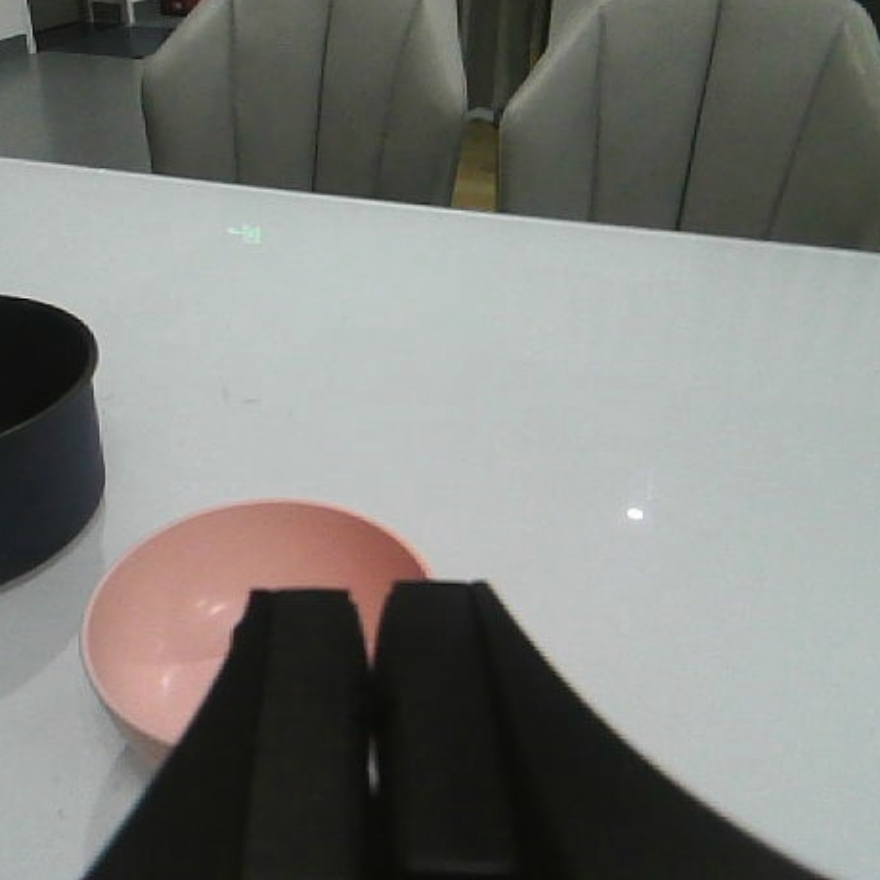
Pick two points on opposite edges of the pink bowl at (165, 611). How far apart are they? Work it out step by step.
Physical size ≈ 13.5 cm
Edges: (89, 678), (384, 532)
Size in the image = sqrt((384 - 89)^2 + (678 - 532)^2) = 329 px
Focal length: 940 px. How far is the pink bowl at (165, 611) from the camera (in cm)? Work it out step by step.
Distance = focal length * physical size / size in the image = 940 * 13.5 / 329 = 38.6 cm
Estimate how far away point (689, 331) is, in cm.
68.3
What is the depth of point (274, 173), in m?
1.438
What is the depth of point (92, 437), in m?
0.472
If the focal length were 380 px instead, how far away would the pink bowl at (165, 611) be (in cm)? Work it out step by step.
Distance = focal length * physical size / size in the image = 380 * 13.5 / 329 = 15.6 cm
